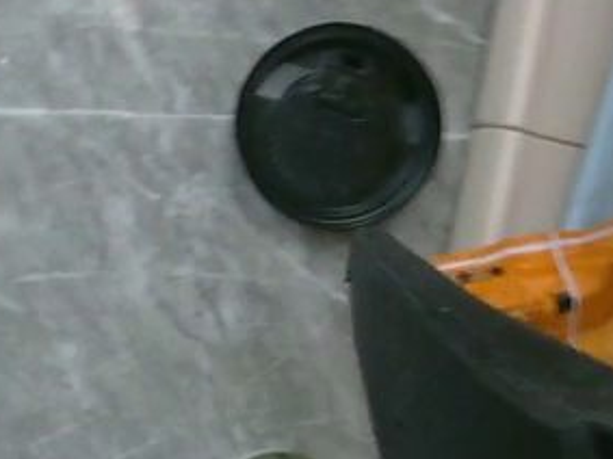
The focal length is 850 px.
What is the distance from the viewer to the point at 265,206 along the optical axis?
1.349 feet

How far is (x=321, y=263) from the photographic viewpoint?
1.379 feet

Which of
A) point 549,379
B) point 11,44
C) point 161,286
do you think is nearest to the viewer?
point 549,379

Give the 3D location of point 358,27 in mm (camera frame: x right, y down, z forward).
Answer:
(23, -92, 389)

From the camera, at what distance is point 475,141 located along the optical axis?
42.8 centimetres

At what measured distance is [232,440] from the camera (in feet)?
1.36

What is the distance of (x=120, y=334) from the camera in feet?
1.30

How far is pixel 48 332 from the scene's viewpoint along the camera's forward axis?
38.7cm

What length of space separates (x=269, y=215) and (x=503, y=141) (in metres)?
0.12

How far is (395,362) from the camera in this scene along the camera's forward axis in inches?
4.77

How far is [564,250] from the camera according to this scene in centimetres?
37.7

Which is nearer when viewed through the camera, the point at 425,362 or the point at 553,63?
the point at 425,362

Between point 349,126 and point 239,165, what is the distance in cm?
5.6

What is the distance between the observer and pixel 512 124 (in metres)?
0.41

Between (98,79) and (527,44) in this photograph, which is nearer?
(98,79)

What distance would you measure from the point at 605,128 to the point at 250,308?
7.33 inches

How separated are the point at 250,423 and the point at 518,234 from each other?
0.506 ft

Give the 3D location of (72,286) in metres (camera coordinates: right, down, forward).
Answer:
(-0.108, 0.027, 0.389)

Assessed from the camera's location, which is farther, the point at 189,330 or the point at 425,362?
the point at 189,330

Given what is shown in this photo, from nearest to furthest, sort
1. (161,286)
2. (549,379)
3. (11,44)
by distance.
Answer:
1. (549,379)
2. (11,44)
3. (161,286)

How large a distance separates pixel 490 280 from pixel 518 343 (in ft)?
0.92

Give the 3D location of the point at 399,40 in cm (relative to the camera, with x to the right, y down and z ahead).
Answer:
(4.6, -9.4, 42.4)

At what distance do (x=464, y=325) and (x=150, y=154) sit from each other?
1.011ft
